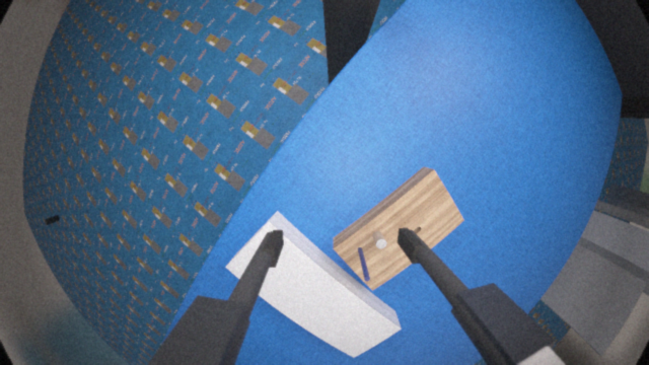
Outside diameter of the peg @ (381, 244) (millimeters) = 11 millimeters
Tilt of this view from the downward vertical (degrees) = 10 degrees
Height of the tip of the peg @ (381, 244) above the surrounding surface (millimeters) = 23 millimeters
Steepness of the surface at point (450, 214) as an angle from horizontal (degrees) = 0 degrees
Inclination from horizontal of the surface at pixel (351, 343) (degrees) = 0 degrees
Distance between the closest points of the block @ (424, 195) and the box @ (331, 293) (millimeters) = 15 millimeters
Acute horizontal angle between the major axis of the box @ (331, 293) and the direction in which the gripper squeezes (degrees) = 45 degrees
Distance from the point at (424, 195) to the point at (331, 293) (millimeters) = 159 millimeters
